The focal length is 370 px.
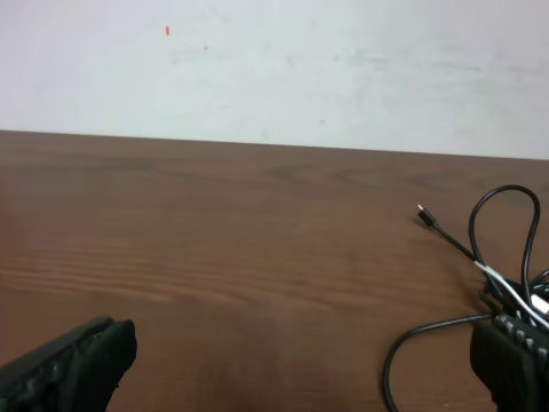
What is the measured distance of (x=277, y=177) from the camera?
520 millimetres

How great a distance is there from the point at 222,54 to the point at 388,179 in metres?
0.304

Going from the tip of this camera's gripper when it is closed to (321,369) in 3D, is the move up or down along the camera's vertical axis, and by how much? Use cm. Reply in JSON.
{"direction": "down", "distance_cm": 8.5}

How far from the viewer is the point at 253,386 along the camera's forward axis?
25.8 cm

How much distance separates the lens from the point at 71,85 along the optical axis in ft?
1.969

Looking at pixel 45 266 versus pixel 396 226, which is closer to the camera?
pixel 45 266

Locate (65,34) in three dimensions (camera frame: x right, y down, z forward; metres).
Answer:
(-0.302, -0.248, 0.562)

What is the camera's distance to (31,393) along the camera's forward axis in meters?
0.064

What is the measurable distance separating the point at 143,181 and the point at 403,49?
0.409 metres

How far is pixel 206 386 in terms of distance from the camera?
259mm

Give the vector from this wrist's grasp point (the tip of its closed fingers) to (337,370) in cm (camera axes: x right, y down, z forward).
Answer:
(3.9, 8.6, 17.3)

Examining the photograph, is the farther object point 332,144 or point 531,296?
point 332,144

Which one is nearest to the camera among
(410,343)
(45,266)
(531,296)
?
(410,343)

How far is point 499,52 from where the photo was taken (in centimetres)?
51.3

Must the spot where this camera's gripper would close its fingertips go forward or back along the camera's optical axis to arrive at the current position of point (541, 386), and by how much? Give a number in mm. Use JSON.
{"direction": "back", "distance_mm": 31}

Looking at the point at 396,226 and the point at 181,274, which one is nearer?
the point at 181,274

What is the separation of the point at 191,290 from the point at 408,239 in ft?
0.765

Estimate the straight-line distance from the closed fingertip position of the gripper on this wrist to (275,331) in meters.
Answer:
0.213

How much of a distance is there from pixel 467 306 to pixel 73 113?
62.9 cm

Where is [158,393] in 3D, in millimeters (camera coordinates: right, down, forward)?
(-78, 126, 256)

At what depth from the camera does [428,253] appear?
0.380 m

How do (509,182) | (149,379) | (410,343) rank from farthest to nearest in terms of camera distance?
(509,182)
(410,343)
(149,379)

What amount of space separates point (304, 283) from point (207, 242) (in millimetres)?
116

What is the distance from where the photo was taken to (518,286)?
0.310 metres

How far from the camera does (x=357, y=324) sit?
0.303 metres

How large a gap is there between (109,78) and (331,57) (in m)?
0.340

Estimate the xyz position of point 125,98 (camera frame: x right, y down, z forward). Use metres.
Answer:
(-0.233, -0.168, 0.604)
